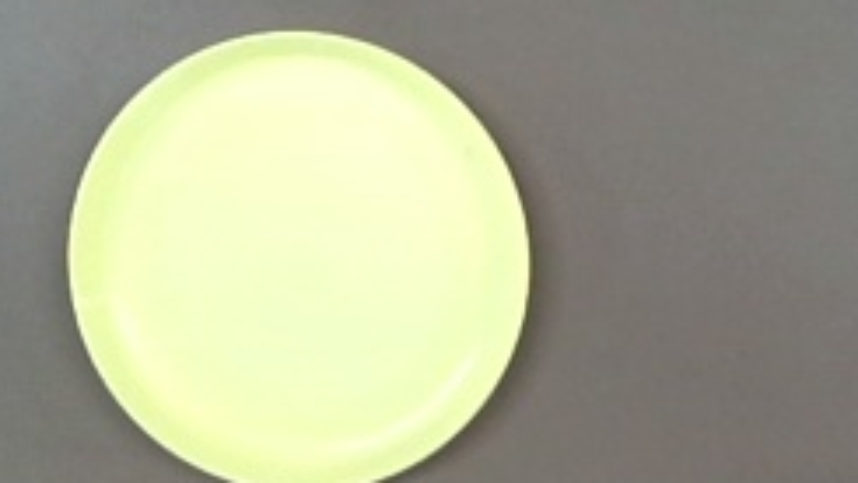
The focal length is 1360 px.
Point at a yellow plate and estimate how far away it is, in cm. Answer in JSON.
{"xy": [299, 239], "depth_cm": 55.6}
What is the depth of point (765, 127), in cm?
55.4
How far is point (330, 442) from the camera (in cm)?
56.7
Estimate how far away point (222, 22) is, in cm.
54.7
